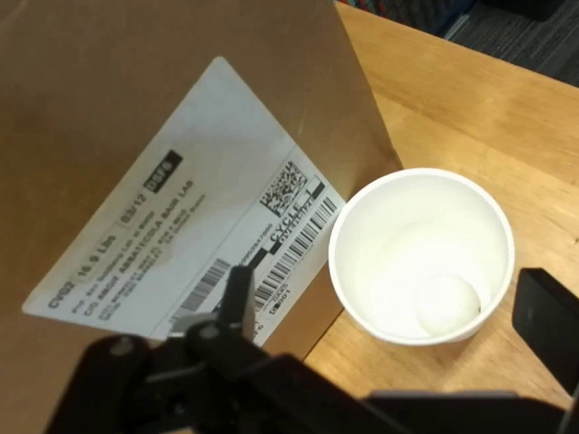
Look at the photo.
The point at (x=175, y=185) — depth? 0.168 m
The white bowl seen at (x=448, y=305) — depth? 0.232 m
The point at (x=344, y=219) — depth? 0.258 m
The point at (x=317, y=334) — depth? 0.343 m
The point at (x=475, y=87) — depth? 0.374 m
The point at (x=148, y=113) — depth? 0.146 m
